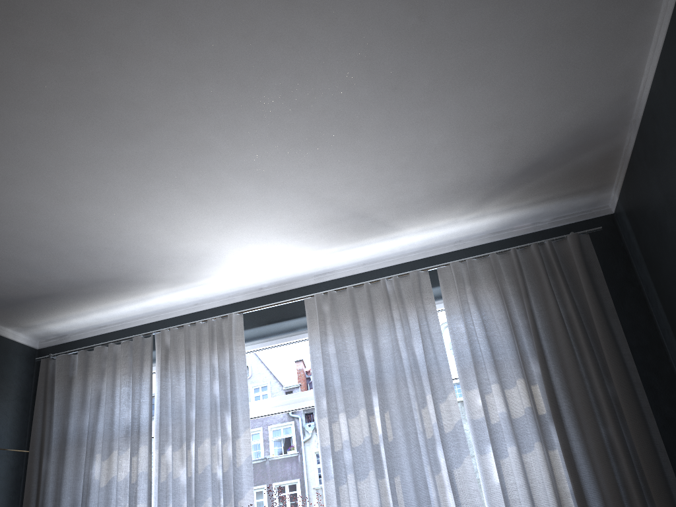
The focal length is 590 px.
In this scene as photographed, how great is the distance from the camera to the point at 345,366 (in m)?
3.58

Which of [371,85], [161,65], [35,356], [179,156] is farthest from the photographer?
[35,356]

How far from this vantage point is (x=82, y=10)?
2018 millimetres

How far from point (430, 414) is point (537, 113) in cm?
174

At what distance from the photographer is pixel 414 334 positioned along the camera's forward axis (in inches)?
142

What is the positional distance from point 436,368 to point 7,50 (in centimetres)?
260

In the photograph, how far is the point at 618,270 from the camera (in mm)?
3580

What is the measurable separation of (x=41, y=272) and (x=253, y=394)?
1598 millimetres

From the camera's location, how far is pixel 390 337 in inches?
142

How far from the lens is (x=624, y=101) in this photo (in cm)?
283

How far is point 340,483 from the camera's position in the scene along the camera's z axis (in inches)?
130

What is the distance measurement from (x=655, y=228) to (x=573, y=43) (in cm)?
117

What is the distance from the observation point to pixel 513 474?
122 inches

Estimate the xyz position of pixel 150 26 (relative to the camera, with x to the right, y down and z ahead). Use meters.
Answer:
(-0.68, -0.85, 2.11)

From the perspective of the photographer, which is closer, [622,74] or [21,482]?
[622,74]

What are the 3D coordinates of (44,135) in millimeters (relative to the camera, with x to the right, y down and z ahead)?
(-1274, -552, 2541)

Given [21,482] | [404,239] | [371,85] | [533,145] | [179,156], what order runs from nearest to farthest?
[371,85] < [179,156] < [533,145] < [404,239] < [21,482]

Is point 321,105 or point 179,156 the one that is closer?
point 321,105

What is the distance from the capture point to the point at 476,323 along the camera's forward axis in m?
3.51

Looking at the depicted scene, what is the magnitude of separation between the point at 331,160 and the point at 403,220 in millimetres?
817

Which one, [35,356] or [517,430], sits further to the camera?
[35,356]

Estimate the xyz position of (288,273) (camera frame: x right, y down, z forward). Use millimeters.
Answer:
(-340, 74, 4044)

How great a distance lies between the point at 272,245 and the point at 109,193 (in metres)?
1.05
